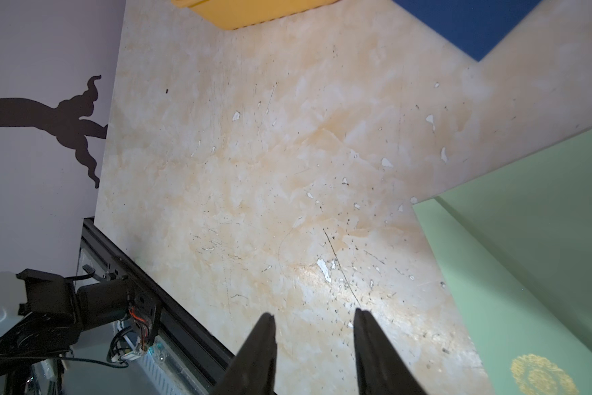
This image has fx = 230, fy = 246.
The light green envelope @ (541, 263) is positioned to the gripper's right.
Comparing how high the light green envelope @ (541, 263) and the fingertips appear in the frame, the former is higher.
